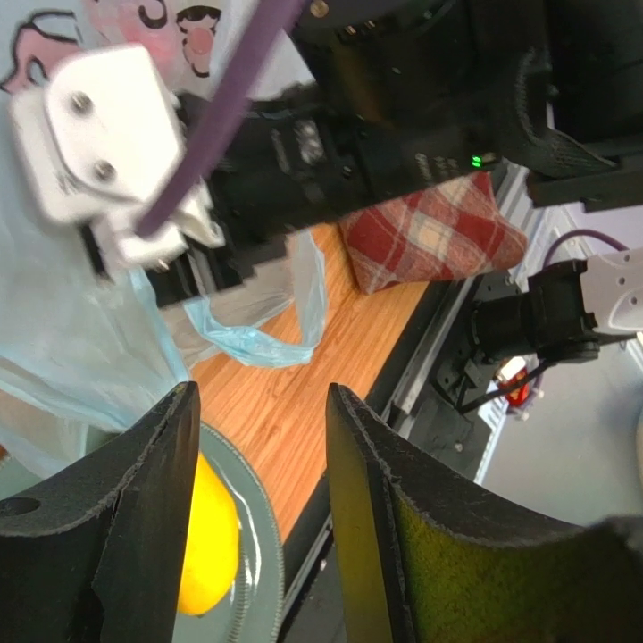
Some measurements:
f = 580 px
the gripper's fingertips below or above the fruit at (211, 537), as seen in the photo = above
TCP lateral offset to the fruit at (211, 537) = 30 mm to the left
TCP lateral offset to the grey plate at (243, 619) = 14 mm to the left
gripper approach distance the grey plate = 14 mm
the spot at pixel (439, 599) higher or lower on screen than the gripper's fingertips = lower
